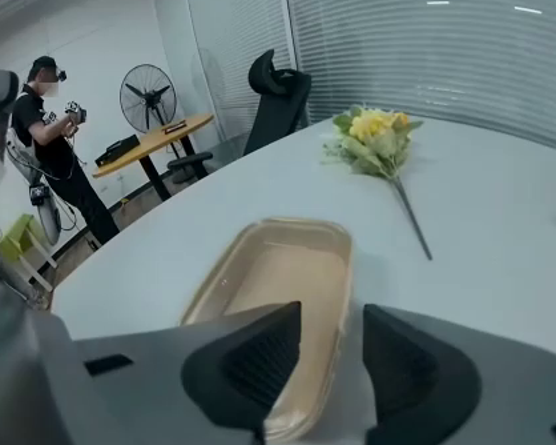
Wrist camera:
[INFO] the white round table at (506, 303) depth (from camera): 10 cm
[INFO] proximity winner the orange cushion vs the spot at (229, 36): Not found
[INFO] the long stem z distance from camera: 20 cm
